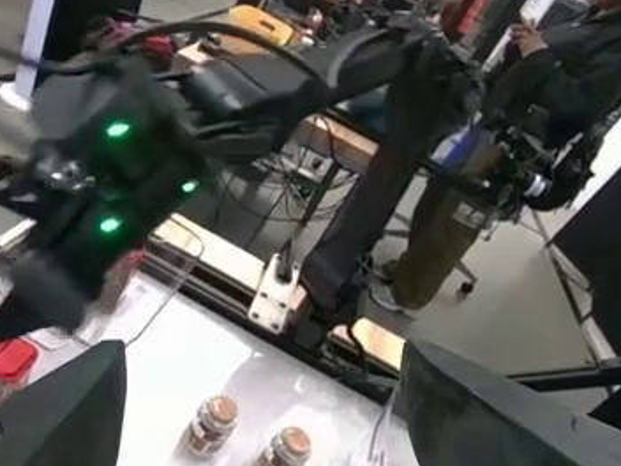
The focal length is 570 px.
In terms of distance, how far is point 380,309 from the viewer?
270.5cm

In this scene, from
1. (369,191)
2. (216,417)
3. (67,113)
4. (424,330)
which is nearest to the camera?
(67,113)

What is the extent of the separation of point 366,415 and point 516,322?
2737 mm

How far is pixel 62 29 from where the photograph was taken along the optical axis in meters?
2.79

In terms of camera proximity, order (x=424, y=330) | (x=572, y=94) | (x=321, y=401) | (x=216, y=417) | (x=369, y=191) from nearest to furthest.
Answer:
(x=216, y=417) < (x=369, y=191) < (x=321, y=401) < (x=572, y=94) < (x=424, y=330)

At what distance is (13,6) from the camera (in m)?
3.68

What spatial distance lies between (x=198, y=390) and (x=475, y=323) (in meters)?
2.58

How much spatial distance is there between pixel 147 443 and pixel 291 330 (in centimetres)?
28.1

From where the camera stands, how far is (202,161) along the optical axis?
1.274 feet

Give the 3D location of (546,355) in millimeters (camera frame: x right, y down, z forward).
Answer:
(1183, 633, 3102)

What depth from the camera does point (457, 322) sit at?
2.95 m

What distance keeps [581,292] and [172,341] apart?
3.76 metres

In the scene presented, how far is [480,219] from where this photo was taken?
8.333 ft

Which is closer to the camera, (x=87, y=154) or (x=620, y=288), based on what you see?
(x=87, y=154)

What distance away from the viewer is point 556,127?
6.735 feet

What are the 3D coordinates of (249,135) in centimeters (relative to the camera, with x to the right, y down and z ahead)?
(-4.3, -6.6, 39.3)

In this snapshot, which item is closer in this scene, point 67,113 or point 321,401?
point 67,113

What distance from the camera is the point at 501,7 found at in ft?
6.16

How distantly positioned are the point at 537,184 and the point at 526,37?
60.1cm

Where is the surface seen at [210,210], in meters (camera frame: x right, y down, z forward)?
(-0.428, -0.093, 2.407)

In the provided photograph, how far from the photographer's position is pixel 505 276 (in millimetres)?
3730

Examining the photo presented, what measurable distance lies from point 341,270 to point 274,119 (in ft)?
1.02

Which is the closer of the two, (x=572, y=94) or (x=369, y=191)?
(x=369, y=191)
